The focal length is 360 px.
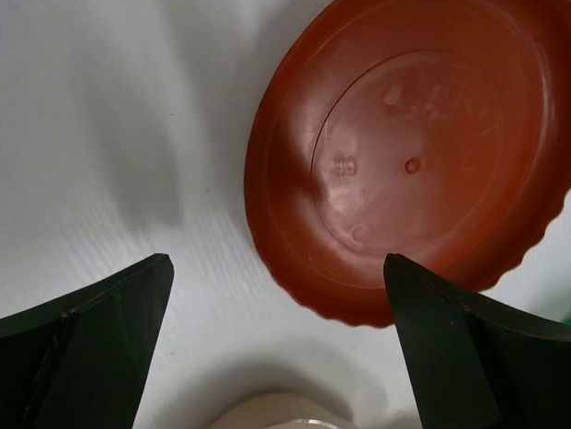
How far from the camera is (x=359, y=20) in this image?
14.6 cm

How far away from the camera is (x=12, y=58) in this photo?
0.13 metres

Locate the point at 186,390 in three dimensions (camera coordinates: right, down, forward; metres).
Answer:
(-0.058, 0.103, 0.208)

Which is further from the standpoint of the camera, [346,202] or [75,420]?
[346,202]

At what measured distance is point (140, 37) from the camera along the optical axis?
13.4cm

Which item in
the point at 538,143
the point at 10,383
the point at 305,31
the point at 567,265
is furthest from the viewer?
the point at 567,265

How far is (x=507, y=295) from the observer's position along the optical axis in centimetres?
24.1

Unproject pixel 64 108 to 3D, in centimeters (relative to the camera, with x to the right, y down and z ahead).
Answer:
(-8.4, -4.0, 13.7)

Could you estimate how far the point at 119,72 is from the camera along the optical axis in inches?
5.38

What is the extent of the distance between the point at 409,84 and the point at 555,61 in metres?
0.07

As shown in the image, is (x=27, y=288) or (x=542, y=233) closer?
(x=27, y=288)

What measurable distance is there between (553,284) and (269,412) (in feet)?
0.70

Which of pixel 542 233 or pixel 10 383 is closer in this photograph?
pixel 10 383

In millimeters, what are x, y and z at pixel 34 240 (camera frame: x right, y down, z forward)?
(-108, 11, 154)

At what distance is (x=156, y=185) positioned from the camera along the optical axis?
0.514 feet

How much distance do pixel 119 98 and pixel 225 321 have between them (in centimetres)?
12.1

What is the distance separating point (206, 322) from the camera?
0.630ft

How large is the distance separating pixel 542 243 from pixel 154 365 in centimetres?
24.9

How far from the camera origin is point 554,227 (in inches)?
8.85

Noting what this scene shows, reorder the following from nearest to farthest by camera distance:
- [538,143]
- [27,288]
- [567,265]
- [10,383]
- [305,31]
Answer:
[10,383] → [305,31] → [27,288] → [538,143] → [567,265]

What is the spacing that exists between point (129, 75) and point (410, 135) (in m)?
0.13

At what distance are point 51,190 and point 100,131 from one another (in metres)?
0.03

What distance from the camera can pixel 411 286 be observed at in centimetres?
11.9
